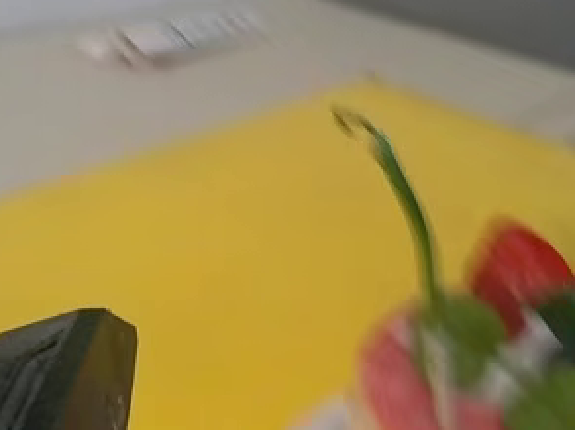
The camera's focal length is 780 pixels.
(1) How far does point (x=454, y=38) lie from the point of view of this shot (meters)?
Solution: 0.780 m.
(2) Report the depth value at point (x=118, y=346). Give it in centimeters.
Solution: 9.5 cm.
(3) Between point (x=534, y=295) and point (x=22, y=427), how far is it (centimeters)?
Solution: 14.2 cm.
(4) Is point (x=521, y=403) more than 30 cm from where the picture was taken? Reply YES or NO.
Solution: NO.
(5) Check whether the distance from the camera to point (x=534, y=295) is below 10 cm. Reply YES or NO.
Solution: NO.
